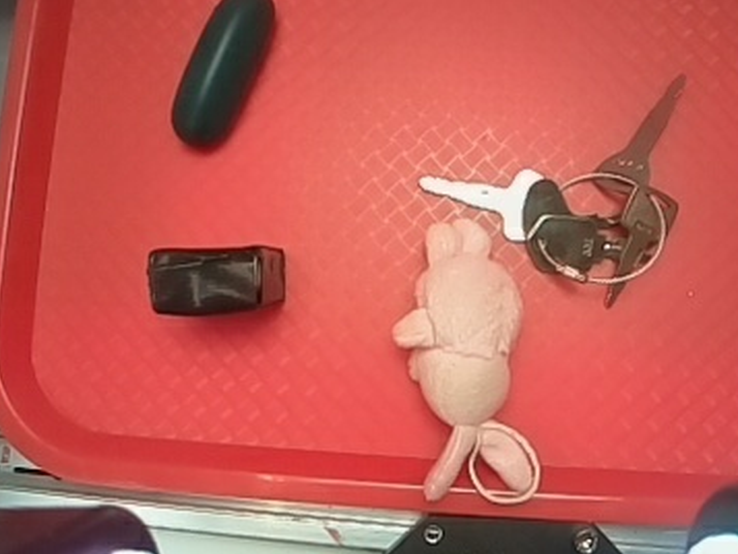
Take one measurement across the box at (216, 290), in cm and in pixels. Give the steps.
Physical size ~ 2.6 cm
Endpoints: (215, 249), (217, 315)
Apparent size = sqrt((217 - 215)**2 + (315 - 249)**2) = 66 px
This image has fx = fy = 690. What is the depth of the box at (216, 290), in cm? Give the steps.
Distance from the camera = focal length * physical size / apparent size = 690 * 2.6 / 66 = 27.2 cm
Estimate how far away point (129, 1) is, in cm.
31.1
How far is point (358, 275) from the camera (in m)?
0.30
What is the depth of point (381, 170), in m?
0.30
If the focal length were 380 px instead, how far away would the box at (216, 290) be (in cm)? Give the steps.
Distance from the camera = focal length * physical size / apparent size = 380 * 2.6 / 66 = 15.0 cm
